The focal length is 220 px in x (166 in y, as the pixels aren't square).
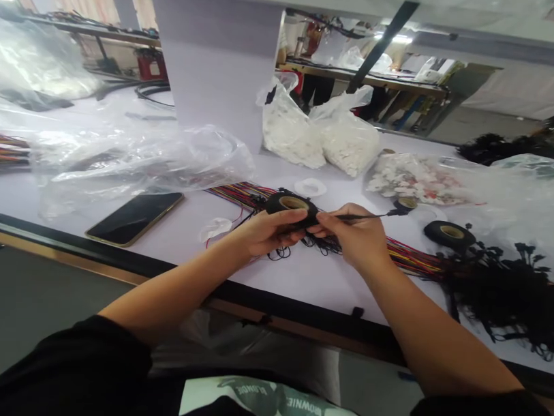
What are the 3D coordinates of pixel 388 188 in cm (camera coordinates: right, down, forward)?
(25.5, -5.8, 52.0)

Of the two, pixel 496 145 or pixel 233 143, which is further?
pixel 496 145

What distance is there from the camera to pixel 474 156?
2.455ft

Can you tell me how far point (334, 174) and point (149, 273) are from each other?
49.5 centimetres

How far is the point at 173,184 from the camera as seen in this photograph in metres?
0.424

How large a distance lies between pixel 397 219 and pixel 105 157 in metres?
0.641

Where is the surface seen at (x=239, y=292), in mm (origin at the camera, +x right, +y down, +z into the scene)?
(-54, 160, 299)

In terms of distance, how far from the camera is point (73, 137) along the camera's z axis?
0.419 metres

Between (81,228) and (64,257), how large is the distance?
0.213 feet

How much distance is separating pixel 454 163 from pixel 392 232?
9.59 inches

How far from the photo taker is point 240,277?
0.306m

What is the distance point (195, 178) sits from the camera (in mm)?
433

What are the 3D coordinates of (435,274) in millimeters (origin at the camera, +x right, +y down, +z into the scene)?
(261, 145, 372)

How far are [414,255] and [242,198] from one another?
0.343 metres

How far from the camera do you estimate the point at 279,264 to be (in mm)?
335

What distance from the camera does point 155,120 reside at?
56.8cm

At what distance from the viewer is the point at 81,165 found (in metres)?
0.388

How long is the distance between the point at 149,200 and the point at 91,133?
0.815ft

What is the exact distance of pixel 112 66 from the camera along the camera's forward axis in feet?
8.374
